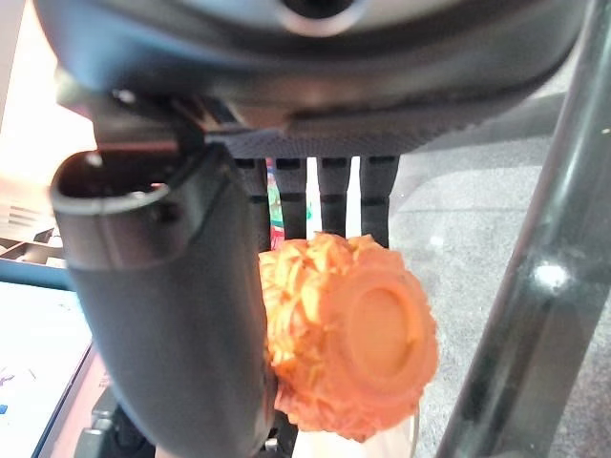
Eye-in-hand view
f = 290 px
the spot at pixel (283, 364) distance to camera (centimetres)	8.8
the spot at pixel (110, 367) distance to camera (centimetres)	5.9
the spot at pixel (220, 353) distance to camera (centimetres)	6.3
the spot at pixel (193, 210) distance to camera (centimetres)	5.0
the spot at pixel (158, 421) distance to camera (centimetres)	6.5
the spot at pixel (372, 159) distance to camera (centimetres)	11.7
